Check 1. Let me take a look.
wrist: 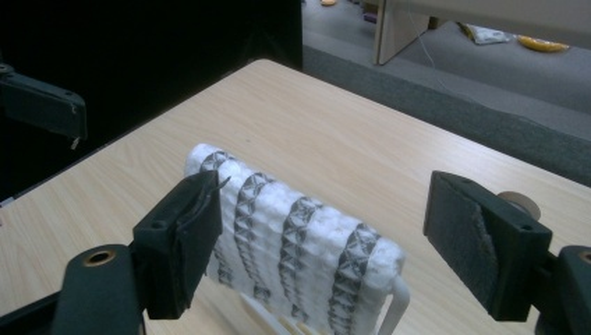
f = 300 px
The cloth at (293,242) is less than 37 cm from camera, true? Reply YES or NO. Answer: YES.
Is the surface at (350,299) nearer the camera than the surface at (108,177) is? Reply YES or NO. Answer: YES.
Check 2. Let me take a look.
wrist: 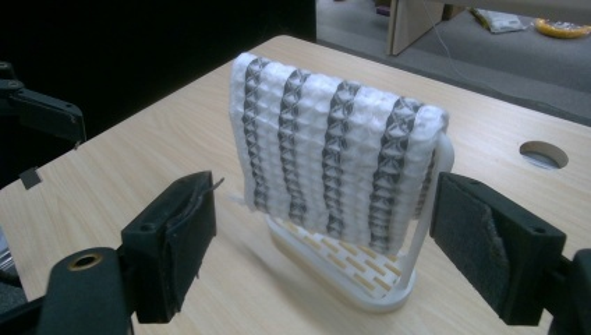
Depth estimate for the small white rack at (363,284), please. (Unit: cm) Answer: 27.8
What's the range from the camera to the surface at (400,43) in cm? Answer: 173.7
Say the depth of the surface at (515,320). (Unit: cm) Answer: 6.9
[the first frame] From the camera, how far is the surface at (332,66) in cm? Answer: 180.0
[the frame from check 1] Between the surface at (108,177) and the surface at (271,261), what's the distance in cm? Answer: 39.3
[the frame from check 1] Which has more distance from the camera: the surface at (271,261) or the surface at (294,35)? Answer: surface at (294,35)
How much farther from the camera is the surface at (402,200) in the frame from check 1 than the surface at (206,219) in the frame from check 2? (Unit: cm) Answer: 30.5
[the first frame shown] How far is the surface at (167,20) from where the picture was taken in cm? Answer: 116.2
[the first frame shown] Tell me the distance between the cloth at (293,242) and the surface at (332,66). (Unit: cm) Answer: 177.8
